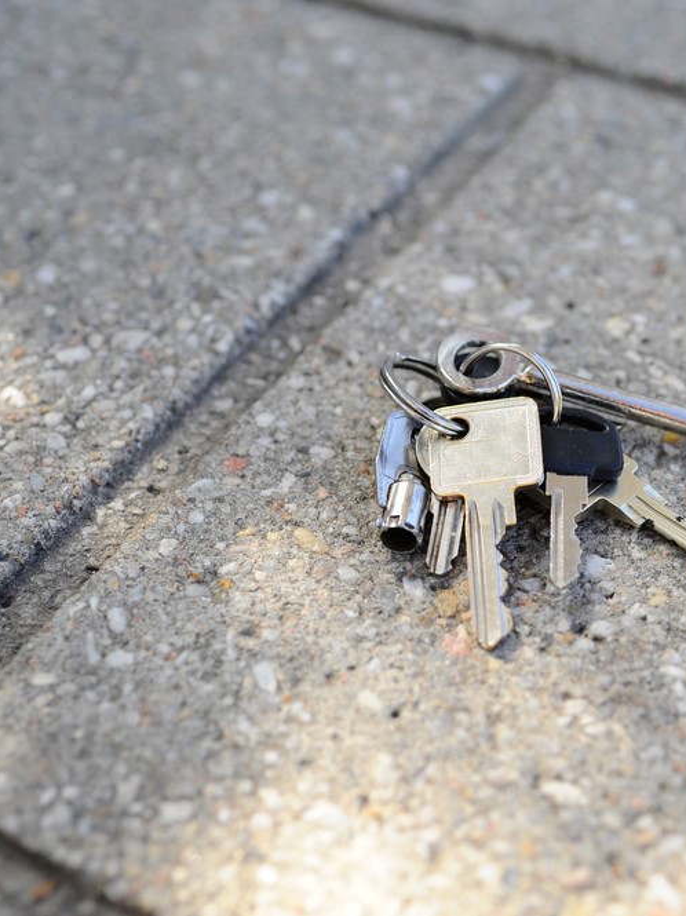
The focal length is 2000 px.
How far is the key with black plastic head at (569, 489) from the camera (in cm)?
41.4
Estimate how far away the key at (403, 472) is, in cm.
40.8
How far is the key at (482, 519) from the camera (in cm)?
40.9
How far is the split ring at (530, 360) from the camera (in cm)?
41.6
